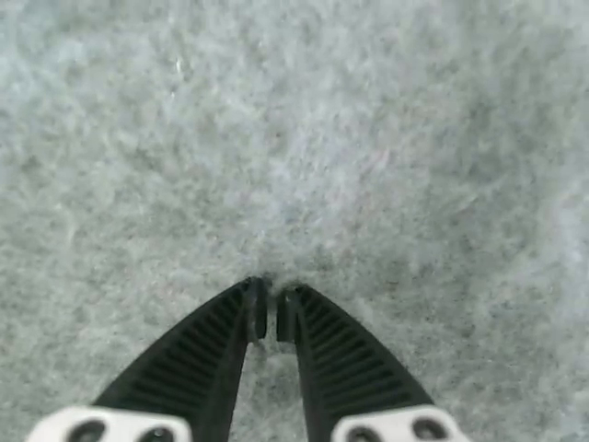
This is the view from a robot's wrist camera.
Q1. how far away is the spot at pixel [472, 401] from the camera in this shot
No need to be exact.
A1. about 13 cm

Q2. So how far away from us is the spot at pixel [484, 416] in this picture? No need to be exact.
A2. about 14 cm

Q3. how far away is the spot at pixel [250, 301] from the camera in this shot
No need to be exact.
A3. about 11 cm

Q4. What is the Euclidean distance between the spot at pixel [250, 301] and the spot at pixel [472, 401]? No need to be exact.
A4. about 8 cm

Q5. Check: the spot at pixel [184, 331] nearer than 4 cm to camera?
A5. no

